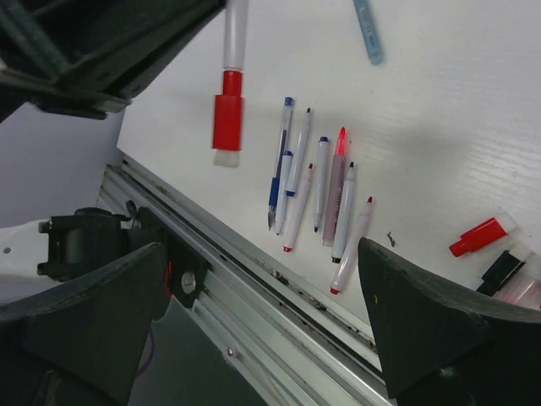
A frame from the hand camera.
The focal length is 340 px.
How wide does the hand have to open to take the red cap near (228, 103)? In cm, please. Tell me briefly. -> Width-wise, the red cap near (228, 103) comes in at 1.2 centimetres.
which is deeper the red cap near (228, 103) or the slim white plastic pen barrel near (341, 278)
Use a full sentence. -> In terms of distance to the camera, between the red cap near (228, 103) and the slim white plastic pen barrel near (341, 278) the larger belongs to the slim white plastic pen barrel.
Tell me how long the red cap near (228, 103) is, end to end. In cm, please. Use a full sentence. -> End to end, the red cap near (228, 103) spans about 3.3 centimetres.
